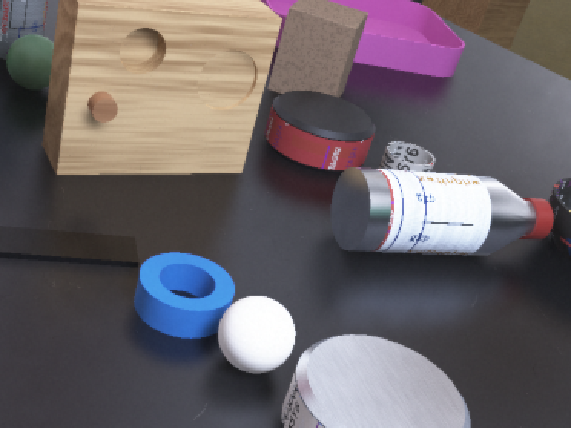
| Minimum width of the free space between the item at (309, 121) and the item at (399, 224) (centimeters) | 6.8 |
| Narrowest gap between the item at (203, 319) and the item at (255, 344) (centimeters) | 0.7 |
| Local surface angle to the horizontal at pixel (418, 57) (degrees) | 90 |
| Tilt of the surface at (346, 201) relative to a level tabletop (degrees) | 90 |
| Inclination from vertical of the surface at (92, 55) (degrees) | 0 |
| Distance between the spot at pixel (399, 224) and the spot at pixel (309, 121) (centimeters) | 14.2 |
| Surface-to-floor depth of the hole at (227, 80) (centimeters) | 0.4 |
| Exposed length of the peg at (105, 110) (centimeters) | 1.1 |
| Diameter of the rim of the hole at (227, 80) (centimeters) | 4.5 |
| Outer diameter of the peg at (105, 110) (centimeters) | 1.7 |
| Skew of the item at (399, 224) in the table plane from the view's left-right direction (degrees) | 19 |
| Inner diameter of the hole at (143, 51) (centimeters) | 3.1 |
